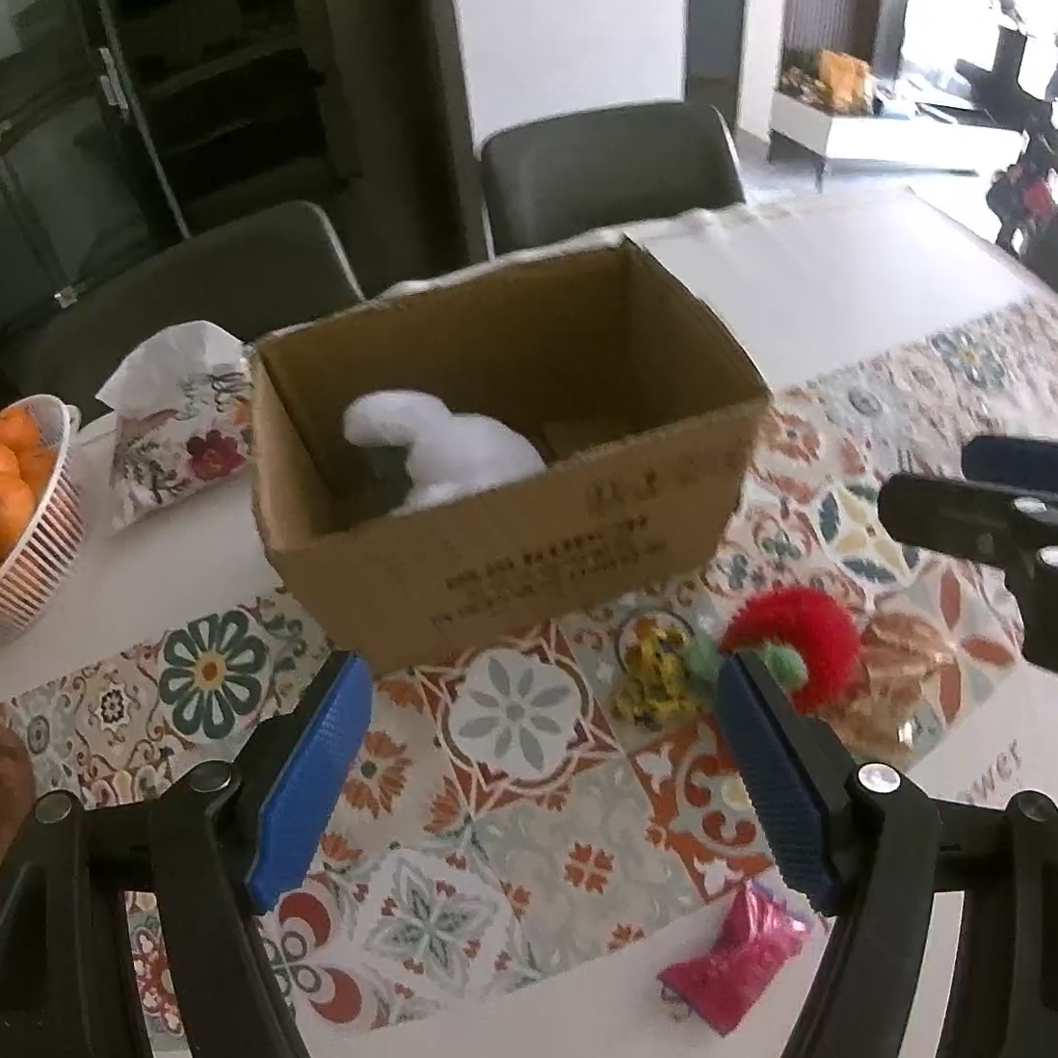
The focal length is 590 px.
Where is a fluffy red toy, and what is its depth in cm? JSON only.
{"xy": [799, 616], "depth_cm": 28.2}
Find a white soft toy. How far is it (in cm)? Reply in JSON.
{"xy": [462, 455], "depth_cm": 29.9}
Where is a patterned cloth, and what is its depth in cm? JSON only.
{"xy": [510, 833], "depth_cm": 28.7}
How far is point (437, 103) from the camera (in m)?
1.163
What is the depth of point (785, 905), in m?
0.247
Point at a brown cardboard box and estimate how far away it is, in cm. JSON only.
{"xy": [579, 350], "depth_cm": 38.0}
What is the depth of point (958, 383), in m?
0.464
